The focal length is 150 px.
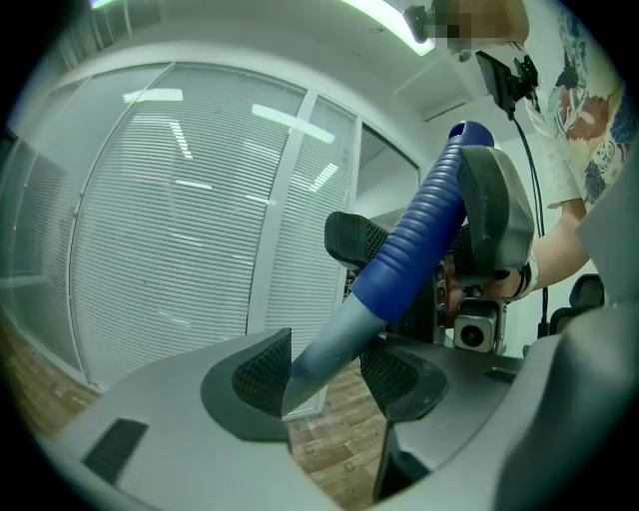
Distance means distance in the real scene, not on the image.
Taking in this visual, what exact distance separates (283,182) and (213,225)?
43.7 cm

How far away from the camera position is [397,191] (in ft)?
7.571

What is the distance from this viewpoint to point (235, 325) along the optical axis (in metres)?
0.659

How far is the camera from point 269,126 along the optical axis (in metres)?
0.747

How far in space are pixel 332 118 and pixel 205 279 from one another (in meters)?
1.427

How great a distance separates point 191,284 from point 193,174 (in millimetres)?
564

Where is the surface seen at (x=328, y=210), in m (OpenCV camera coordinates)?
(0.031, -0.289, 0.922)

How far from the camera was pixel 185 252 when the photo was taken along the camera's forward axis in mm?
569

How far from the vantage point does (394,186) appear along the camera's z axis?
2375 mm

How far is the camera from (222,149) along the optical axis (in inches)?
25.01

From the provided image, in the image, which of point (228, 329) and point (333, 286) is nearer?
point (228, 329)

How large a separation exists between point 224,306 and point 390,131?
207.0 cm

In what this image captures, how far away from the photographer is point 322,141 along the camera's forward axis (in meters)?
0.916

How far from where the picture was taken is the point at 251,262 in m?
0.712

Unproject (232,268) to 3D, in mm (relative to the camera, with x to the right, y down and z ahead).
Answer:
(-450, 64, 670)

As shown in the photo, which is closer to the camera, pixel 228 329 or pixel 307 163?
pixel 228 329

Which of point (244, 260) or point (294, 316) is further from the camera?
point (294, 316)
